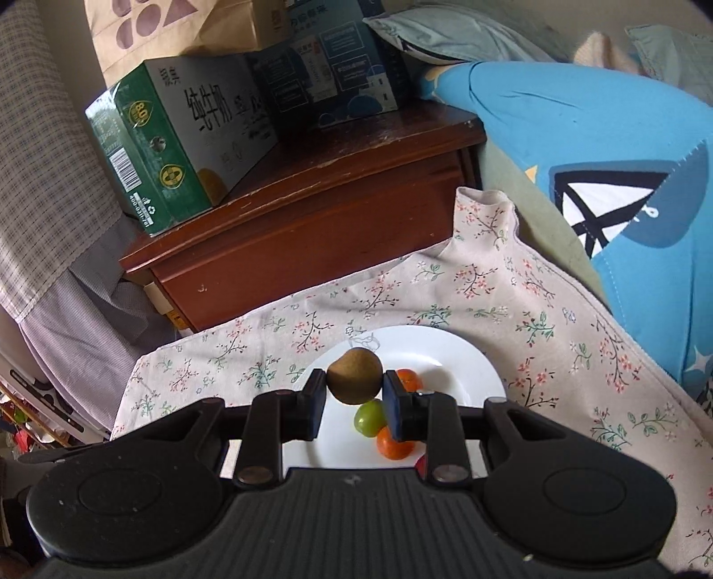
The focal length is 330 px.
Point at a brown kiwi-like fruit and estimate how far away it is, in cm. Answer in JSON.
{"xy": [355, 374], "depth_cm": 13.9}
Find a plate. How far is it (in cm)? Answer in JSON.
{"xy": [449, 364], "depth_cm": 28.5}
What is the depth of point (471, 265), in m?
0.375
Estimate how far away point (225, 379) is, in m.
0.379
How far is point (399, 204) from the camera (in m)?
0.374
